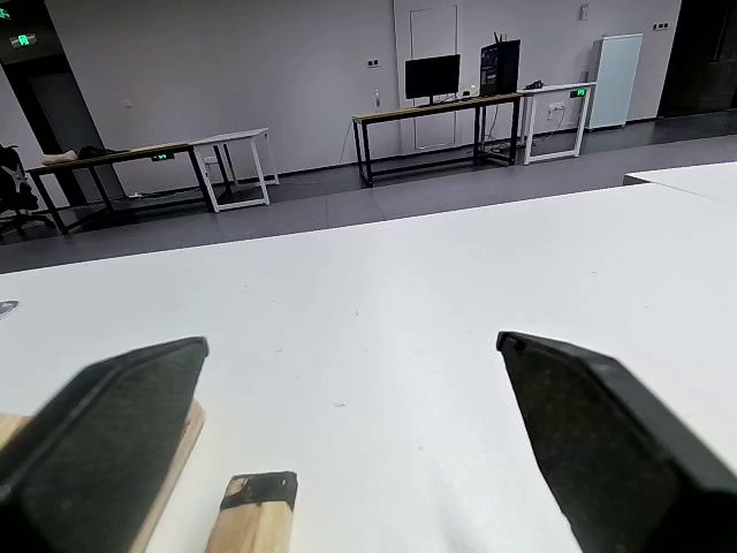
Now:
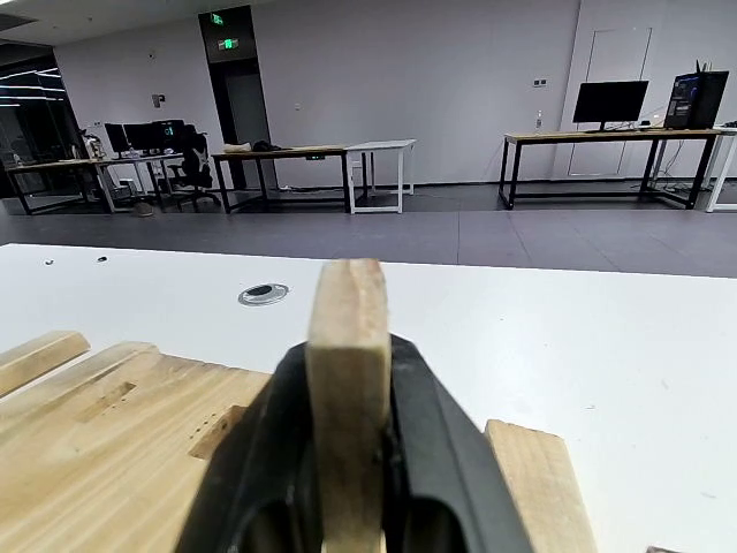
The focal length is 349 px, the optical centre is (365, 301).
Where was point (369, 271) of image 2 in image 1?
moved
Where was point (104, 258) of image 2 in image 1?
out of view
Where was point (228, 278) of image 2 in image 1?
out of view
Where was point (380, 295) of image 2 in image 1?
moved
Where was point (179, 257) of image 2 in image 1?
out of view
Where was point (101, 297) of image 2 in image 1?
out of view
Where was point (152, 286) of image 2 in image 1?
out of view
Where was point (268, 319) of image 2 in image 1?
out of view
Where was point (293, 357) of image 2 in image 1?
on the gripper
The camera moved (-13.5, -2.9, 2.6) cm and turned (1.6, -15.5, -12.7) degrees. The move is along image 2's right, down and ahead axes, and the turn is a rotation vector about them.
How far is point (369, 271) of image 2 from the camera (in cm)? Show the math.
Match in image 1: it moved, so can't triangulate
Estimated depth: about 7.8 cm
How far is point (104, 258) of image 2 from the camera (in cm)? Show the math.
Match in image 1: out of view, so can't triangulate
Estimated depth: about 48.6 cm
